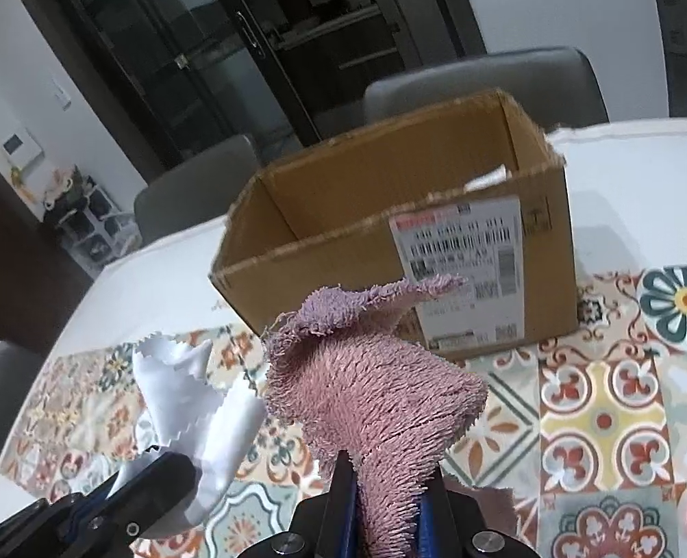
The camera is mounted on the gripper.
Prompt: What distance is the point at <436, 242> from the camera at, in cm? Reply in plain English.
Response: The point at <436, 242> sits 23.9 cm from the camera.

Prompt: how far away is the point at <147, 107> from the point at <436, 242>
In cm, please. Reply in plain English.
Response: The point at <436, 242> and the point at <147, 107> are 188.4 cm apart.

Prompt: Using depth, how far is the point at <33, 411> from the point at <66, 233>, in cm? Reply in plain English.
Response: The estimated distance from the point at <66, 233> to the point at <33, 411> is 154.6 cm.

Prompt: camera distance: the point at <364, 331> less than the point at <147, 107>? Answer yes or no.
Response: yes

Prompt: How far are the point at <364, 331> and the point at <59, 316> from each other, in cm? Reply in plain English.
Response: The point at <364, 331> and the point at <59, 316> sit about 228.4 cm from each other.

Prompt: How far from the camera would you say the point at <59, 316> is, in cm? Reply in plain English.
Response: The point at <59, 316> lies at roughly 184.4 cm from the camera.

